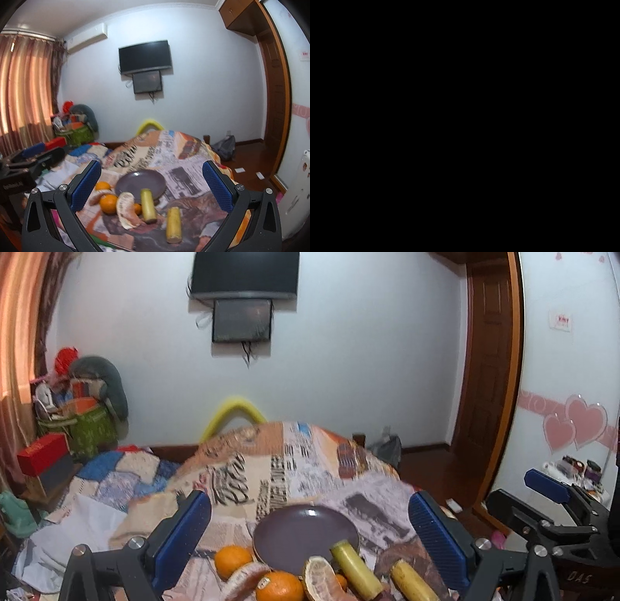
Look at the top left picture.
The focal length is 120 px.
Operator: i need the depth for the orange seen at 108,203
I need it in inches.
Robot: 11.4 in
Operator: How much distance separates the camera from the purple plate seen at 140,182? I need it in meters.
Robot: 0.443 m
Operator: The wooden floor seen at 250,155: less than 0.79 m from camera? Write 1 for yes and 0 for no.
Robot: 0
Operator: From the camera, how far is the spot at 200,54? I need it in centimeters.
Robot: 140.6 cm
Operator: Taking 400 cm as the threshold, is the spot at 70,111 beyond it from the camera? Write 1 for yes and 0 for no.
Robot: 0
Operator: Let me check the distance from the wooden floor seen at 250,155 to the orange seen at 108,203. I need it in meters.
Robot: 2.013 m
